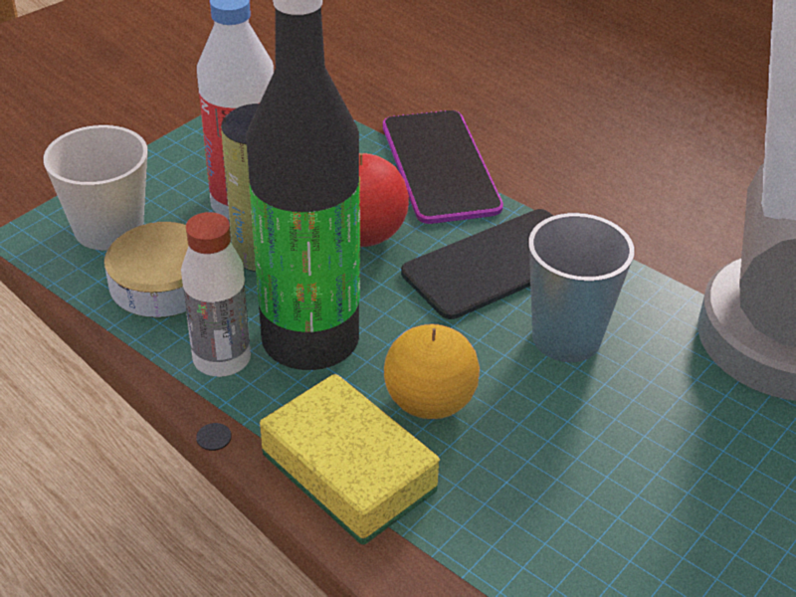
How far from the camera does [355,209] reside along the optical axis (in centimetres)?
83.2

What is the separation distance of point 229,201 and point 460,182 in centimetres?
22.5

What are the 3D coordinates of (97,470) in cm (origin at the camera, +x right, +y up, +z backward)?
(-45.6, -26.0, -182.4)

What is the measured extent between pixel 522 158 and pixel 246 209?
298mm

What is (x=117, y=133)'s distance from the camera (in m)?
1.002

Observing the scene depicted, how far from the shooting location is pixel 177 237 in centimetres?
96.2

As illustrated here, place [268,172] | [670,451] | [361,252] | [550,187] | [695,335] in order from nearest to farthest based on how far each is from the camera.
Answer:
[268,172], [670,451], [695,335], [361,252], [550,187]

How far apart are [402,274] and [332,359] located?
0.115 metres

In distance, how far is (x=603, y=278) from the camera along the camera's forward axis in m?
0.847

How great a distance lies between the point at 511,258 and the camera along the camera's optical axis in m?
0.993

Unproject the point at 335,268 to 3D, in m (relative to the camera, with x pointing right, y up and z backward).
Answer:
(-0.044, 0.021, -0.845)

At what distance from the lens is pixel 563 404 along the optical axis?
0.883 m

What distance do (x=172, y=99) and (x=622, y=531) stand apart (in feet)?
2.076

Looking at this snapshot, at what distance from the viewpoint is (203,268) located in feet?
2.731

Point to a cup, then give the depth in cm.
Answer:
(102,200), 95.7 cm

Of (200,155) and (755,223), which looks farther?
(200,155)

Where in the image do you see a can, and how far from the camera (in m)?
(148, 270), 0.931 m

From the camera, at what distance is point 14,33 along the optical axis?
1262mm

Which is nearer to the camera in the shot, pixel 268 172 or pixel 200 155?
pixel 268 172
